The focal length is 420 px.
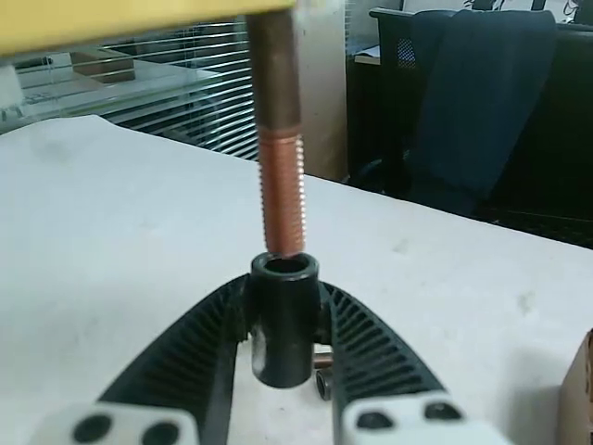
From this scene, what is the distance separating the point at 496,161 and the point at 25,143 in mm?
598

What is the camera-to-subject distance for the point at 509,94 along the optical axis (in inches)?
16.69

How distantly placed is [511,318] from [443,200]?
0.213 metres

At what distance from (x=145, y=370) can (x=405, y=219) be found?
1.231ft

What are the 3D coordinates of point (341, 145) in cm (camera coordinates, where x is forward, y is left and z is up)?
(112.9, -9.5, 21.1)

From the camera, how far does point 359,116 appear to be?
1.142 metres

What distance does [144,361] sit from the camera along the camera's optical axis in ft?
0.298

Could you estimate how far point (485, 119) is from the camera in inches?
17.46

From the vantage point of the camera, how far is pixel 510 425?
0.778 feet

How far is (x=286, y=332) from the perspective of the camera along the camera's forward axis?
0.383ft

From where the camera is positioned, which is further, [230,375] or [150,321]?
[150,321]

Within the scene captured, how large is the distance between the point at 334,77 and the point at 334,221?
0.682m

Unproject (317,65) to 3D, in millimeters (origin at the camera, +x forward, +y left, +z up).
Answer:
(952, -25, 358)

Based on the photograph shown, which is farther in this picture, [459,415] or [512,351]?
[512,351]

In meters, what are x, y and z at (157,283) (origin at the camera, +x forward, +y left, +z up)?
(0.331, 0.117, -0.048)

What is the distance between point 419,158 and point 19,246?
425mm

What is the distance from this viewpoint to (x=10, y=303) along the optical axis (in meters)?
0.304

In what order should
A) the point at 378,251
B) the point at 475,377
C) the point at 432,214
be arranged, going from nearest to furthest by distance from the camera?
1. the point at 475,377
2. the point at 378,251
3. the point at 432,214

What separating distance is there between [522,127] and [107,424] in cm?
46.5

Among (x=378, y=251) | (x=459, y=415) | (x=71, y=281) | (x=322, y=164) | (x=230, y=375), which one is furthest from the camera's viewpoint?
(x=322, y=164)

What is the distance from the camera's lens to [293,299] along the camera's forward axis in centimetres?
11.4

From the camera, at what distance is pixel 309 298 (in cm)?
11.6

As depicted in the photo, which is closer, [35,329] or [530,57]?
[35,329]
